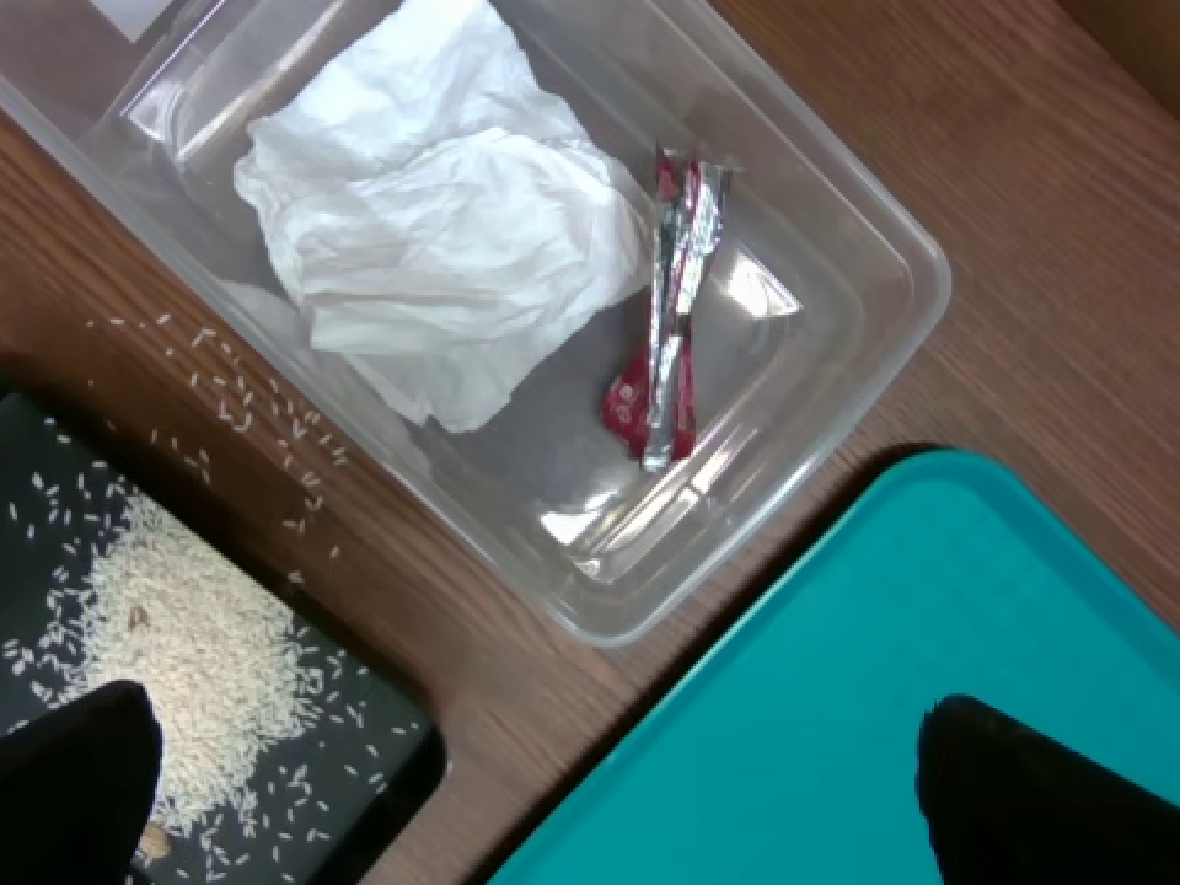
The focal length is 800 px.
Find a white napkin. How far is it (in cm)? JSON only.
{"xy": [451, 212], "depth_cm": 32.8}
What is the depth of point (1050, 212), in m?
0.383
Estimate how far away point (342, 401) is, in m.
0.329
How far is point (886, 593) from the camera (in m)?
0.383
